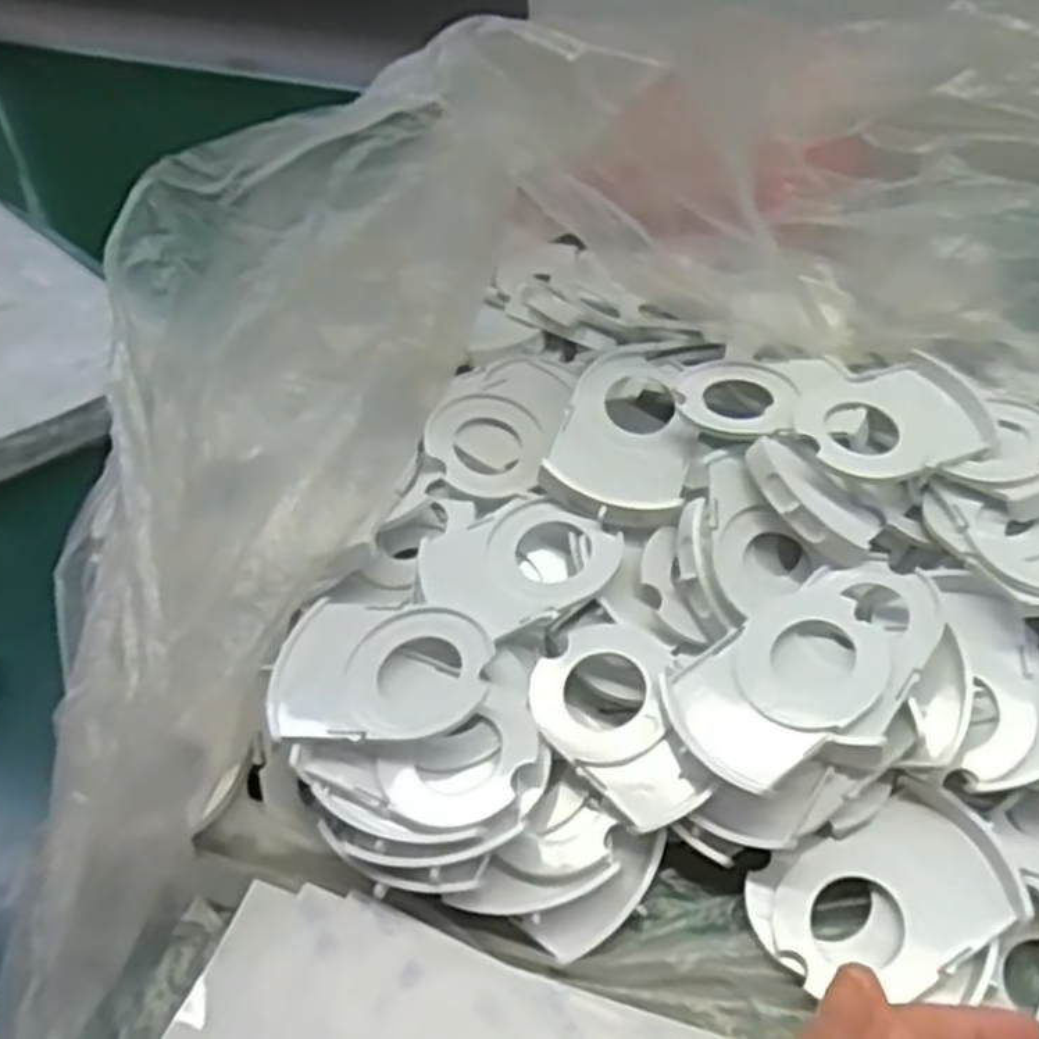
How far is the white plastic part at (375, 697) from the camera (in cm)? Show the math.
Opposite edges: (272, 678), (487, 683)
Real size ≈ 7.5 cm
Size in pixels = √((487 - 272)² + (683 - 678)²) = 215 px
Focal length ≈ 970 px
Depth = focal length × real size / size in pixels = 970 × 7.5 / 215 = 33.8 cm
